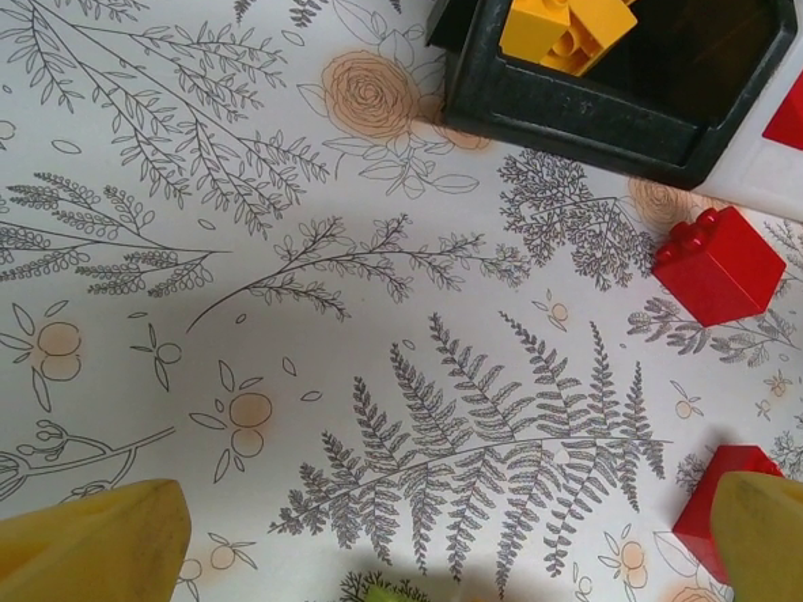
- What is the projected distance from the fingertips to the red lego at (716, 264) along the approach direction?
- 135 millimetres
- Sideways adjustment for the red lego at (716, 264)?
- right: 113 millimetres
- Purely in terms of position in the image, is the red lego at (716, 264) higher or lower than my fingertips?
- higher
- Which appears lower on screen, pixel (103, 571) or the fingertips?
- pixel (103, 571)
